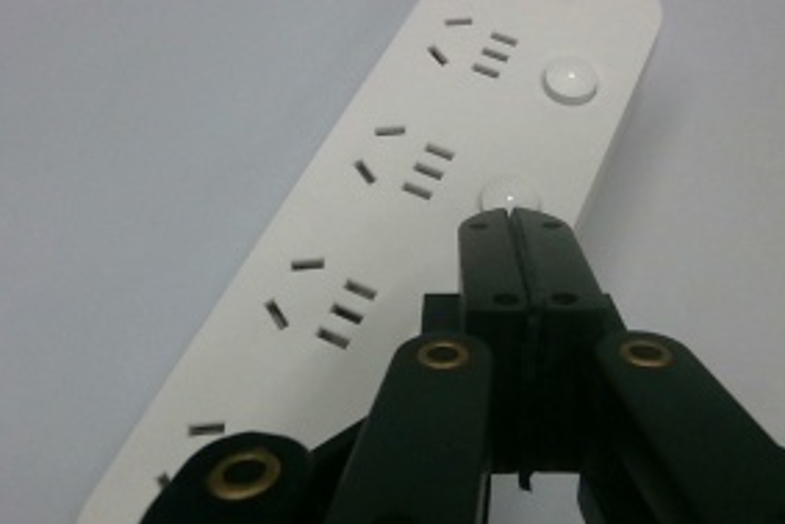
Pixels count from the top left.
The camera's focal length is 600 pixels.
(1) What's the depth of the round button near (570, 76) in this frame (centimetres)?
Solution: Looks like 17cm.
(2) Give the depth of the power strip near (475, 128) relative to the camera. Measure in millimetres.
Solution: Close to 163mm.
